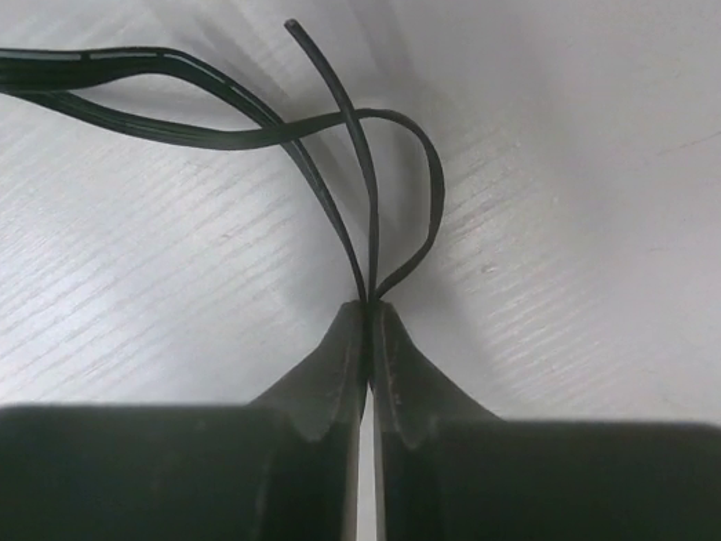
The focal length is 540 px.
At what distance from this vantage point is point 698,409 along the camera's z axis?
16.7 cm

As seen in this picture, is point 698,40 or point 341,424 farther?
point 698,40

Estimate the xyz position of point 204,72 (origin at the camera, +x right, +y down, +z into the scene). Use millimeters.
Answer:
(-36, -46, 123)

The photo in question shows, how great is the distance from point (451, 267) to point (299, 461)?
0.109m

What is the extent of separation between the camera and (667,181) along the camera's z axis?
0.447 ft

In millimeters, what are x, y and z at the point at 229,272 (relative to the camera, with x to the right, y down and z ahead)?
(-36, 1, 148)

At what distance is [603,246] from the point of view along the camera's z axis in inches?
5.66

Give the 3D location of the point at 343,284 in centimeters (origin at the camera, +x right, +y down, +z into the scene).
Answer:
(-0.5, 0.4, 14.9)

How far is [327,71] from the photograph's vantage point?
12.3 centimetres

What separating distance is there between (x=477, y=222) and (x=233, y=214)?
2.52 inches

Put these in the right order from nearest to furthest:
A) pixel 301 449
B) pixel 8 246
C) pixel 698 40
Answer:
pixel 301 449
pixel 698 40
pixel 8 246

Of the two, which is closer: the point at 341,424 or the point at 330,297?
the point at 341,424

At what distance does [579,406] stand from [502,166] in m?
0.082

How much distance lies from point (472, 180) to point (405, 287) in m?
0.034

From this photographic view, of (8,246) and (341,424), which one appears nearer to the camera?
(341,424)

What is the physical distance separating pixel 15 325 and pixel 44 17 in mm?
86

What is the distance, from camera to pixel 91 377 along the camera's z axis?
0.164 m

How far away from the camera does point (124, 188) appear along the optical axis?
0.455ft

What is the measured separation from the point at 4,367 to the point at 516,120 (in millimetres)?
163

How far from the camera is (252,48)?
0.407 ft

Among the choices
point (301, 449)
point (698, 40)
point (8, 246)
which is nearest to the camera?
point (301, 449)

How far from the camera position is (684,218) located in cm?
14.1

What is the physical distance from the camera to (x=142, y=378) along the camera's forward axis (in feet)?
0.536
